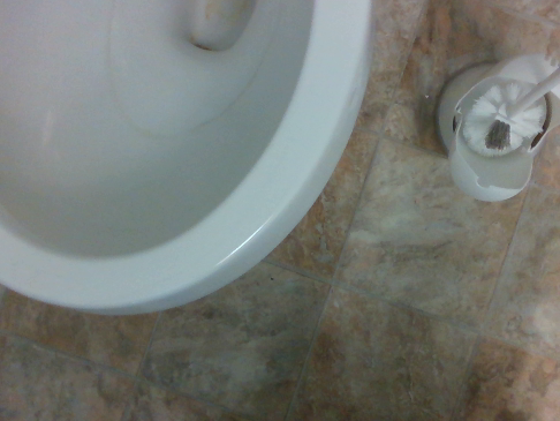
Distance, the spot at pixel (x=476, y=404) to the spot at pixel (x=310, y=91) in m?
0.564 m
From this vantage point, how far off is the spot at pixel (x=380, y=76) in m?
0.925 m
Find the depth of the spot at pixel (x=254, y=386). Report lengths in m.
0.931 m
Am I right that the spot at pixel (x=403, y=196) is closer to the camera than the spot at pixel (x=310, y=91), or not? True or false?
False
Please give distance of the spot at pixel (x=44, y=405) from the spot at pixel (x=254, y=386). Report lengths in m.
0.283 m
